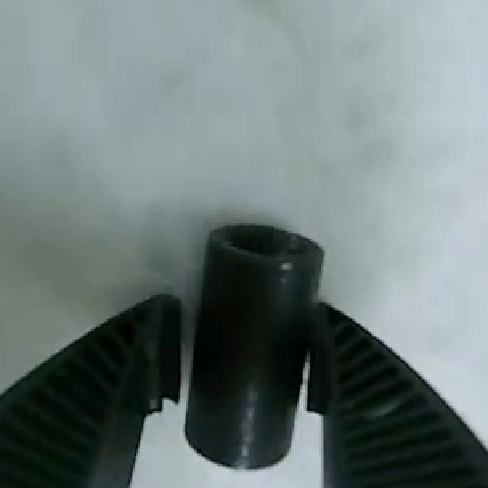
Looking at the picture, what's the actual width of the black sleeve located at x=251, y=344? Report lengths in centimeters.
around 1.9 cm
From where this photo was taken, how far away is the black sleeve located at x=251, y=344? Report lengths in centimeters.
around 11.3 cm
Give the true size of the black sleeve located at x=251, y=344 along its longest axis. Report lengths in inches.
around 1.6 in
